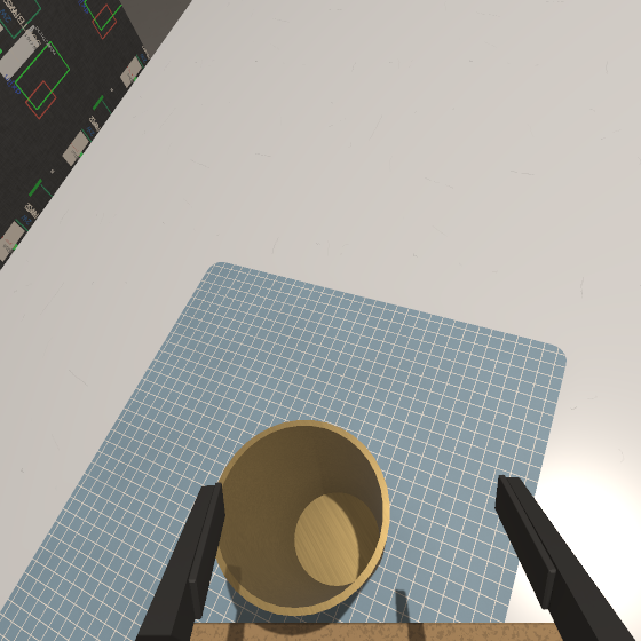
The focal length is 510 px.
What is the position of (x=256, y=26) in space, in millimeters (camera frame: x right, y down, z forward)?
(-80, -371, 641)

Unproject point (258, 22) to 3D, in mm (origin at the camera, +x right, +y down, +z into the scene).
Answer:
(-79, -379, 645)

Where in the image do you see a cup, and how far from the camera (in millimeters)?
[302,517], 324 millimeters

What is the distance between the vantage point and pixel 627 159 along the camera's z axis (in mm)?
416

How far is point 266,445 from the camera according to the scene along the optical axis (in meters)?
0.260

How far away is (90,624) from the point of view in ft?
1.060

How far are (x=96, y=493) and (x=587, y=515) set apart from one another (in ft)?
1.069

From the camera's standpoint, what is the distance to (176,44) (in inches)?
26.05

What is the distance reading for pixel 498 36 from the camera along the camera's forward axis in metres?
0.530

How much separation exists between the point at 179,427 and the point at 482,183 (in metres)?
0.320

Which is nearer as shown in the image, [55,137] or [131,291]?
[131,291]

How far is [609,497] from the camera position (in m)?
0.298

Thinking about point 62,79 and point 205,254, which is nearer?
point 205,254

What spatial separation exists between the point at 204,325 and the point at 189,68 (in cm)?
38.2

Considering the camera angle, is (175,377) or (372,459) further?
(175,377)

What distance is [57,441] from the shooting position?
1.309ft

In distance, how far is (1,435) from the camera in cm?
41.3

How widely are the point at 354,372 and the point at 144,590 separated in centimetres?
19.8
